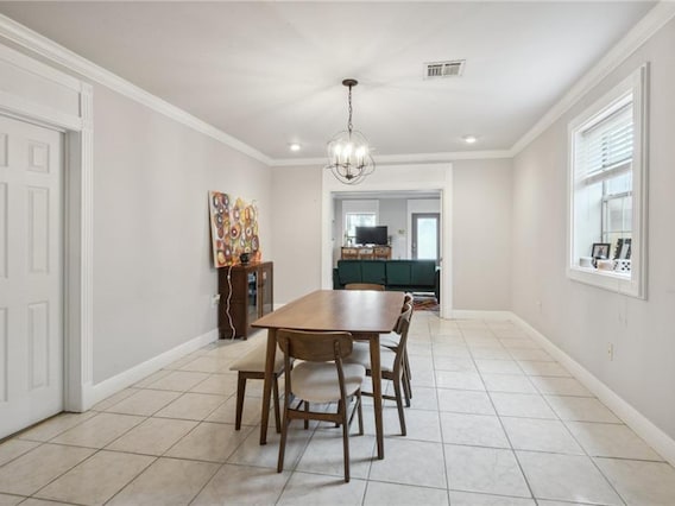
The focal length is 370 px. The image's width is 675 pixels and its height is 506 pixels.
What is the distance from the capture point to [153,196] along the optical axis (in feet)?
11.3

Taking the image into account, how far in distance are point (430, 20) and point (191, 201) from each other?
2896 millimetres

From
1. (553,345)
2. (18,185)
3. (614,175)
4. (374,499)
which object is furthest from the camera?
(553,345)

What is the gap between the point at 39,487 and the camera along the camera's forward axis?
1881mm

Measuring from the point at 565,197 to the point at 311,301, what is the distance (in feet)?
8.43

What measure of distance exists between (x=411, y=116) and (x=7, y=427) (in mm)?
4117

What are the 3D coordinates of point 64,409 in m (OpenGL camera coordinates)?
(-1.96, -1.12, -2.72)

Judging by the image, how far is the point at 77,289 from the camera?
2691mm

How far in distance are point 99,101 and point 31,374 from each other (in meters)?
2.00

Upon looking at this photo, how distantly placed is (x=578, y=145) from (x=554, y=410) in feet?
7.42

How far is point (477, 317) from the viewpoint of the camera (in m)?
5.58

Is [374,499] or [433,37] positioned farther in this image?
[433,37]

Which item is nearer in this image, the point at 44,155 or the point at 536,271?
the point at 44,155

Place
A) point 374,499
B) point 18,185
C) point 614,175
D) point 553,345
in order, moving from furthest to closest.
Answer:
point 553,345 → point 614,175 → point 18,185 → point 374,499

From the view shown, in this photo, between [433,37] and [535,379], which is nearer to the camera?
[433,37]

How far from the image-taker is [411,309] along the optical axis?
253 cm

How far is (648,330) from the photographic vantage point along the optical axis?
224 cm

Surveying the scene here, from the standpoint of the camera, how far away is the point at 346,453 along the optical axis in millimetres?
1886

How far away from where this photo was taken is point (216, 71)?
2.91 meters

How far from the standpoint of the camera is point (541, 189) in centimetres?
420

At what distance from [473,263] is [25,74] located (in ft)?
17.3

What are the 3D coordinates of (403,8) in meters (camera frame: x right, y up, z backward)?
(0.37, 1.38, -2.11)

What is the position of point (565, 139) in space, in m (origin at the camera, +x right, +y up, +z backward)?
(2.16, 1.07, -3.52)
